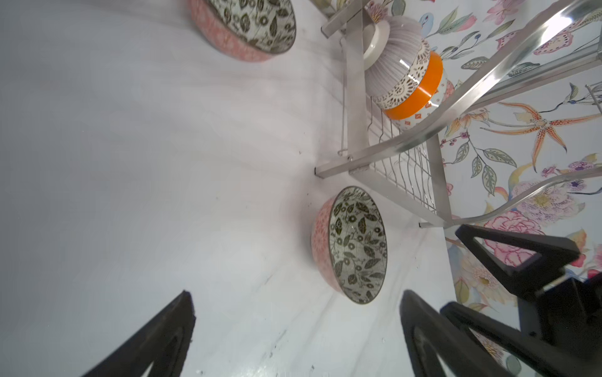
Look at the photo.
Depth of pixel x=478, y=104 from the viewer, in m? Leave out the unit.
0.702
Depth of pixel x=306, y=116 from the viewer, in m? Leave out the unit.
0.304
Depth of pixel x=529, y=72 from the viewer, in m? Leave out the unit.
0.606
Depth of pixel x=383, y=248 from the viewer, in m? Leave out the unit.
0.273
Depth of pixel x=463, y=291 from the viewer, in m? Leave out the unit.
0.666
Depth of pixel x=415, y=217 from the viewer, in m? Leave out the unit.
0.518
